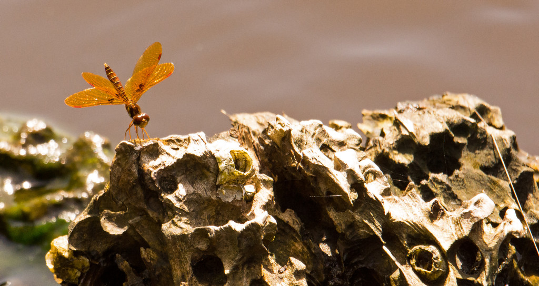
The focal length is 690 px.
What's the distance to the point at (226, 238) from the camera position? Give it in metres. That's 0.195 metres.
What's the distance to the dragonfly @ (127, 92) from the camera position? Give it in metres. That's 0.228 metres.
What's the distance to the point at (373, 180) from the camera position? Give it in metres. That's 0.215 metres.
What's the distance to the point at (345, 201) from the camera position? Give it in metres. That's 0.207 metres.
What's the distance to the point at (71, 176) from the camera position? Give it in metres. That's 0.306 metres.
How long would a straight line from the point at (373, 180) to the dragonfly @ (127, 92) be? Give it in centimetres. 8.5 centimetres or so.
